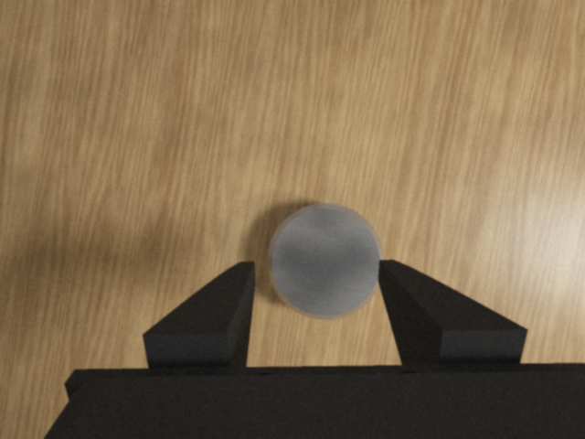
To be in line with the can near [325, 261], the fingertips should slide 14 millimeters right.
Along the gripper's own axes, the surface at [224, 33] is offset from the fingertips by 65 millimeters left, 110 millimeters up and 202 millimeters forward.
In the left-right direction, the surface at [90, 92] is displaced from the claw by 178 millimeters left.
In the camera picture, the jaws need to travel toward the surface at [90, 92] by going up.
Compared with the jaws, the surface at [55, 222] is off to the left.
